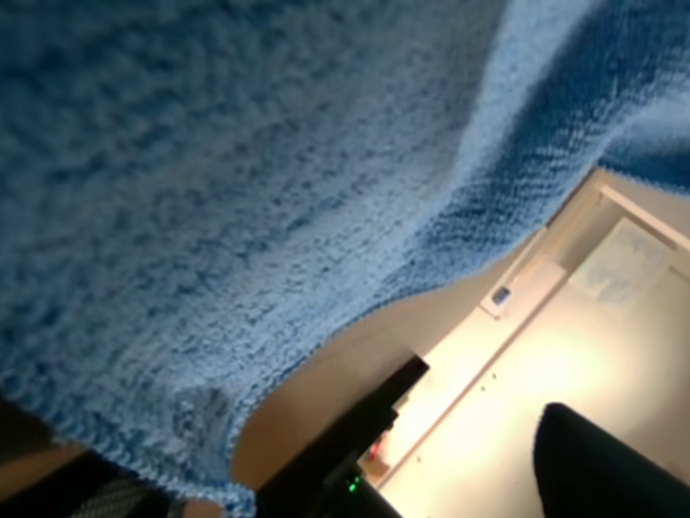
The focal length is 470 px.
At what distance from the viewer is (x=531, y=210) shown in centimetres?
14.1

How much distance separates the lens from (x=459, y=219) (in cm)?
14.0

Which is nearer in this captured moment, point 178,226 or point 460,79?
point 178,226

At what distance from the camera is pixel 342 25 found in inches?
2.37

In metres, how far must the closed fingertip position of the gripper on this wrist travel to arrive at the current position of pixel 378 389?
0.333

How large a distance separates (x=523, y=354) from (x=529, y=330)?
0.170 meters

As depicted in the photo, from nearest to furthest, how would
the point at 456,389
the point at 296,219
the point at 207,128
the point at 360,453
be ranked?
the point at 207,128 → the point at 296,219 → the point at 360,453 → the point at 456,389

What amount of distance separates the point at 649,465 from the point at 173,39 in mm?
82

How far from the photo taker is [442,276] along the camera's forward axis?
155 millimetres

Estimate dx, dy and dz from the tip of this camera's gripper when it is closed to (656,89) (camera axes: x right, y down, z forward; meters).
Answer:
(0.084, -0.081, 0.031)

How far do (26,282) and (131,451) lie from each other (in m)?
0.039

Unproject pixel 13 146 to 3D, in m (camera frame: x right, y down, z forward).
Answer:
(-0.027, -0.009, 0.039)

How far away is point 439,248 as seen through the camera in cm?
14.4

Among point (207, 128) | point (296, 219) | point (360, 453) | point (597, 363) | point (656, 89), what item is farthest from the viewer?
point (597, 363)

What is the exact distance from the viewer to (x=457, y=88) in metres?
0.096

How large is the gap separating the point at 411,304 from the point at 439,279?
0.305 feet

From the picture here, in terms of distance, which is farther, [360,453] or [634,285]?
[634,285]

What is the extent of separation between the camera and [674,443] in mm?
2513

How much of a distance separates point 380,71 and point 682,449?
127.35 inches

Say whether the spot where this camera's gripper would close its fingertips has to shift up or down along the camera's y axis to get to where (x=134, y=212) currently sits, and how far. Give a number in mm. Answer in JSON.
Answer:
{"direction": "up", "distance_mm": 39}

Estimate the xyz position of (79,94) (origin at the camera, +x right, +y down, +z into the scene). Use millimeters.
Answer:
(-23, -14, 40)

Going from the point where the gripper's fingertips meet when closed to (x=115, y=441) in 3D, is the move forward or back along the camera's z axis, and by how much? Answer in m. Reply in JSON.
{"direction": "back", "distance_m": 0.025}

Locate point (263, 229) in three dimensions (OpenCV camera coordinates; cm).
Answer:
(-1.2, -0.5, 7.3)

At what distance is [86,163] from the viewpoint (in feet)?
0.145

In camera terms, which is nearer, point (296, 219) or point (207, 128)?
point (207, 128)

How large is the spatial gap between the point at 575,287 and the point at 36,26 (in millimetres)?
3359

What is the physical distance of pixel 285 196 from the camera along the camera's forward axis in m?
0.072
